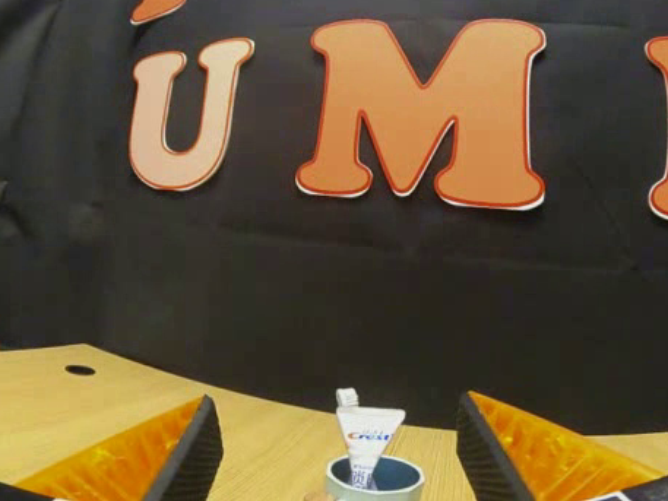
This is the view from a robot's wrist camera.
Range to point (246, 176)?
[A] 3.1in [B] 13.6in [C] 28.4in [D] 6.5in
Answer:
C
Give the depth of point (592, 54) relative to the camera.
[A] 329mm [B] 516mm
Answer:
B
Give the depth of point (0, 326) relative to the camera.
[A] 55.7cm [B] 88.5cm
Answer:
B
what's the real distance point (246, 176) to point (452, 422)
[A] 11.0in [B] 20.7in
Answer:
B
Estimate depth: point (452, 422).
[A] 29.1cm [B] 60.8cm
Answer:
B
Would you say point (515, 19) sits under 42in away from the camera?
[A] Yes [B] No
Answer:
A
